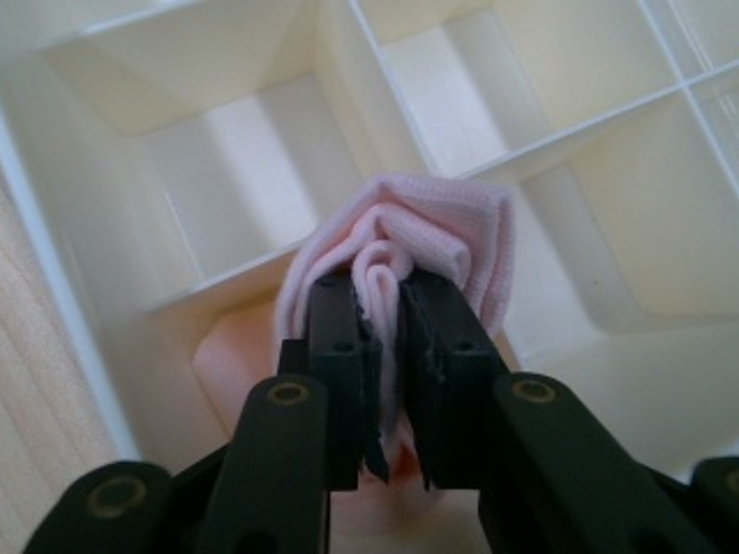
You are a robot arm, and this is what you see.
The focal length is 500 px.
Prompt: In this picture, how far from the camera is pixel (435, 439)?
Response: 7.6 centimeters

Prompt: The folded pink cloth located at (426, 236) is less than 15 centimeters from camera, true?
Response: yes

Prompt: Which is the more distant of pixel (222, 88) and the tray located at (63, 298)?
Response: pixel (222, 88)

Prompt: Which one's nearer, pixel (631, 259) or pixel (84, 439)?
Response: pixel (84, 439)

Prompt: Could you estimate how far pixel (72, 368) is from the camera?
Response: 13.4 centimeters

Prompt: More than 9 centimeters between the camera and pixel (596, 84)?
Response: yes

Prompt: Can you tell how far pixel (21, 453) is from the camera?
Response: 12.9 centimeters

